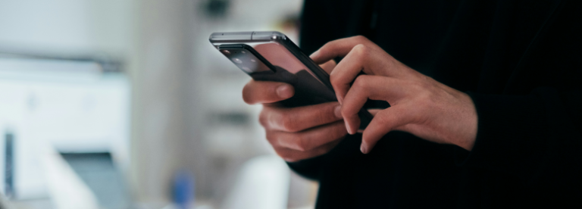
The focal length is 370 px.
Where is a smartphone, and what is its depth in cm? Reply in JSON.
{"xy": [280, 66], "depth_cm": 31.0}
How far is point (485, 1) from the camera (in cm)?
34.8
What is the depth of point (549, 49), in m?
0.303
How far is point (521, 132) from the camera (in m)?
0.267
